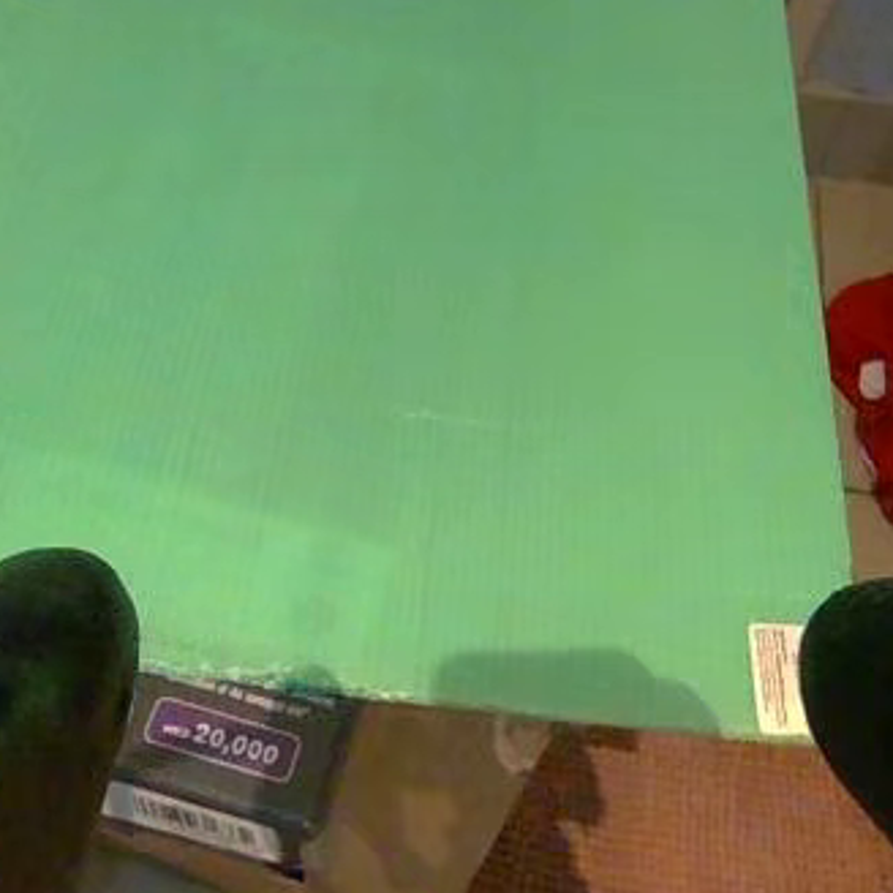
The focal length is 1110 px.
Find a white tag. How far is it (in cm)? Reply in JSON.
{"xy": [771, 641], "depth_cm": 26.1}
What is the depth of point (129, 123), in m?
0.334
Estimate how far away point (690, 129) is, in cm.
34.7
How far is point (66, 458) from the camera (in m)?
0.274
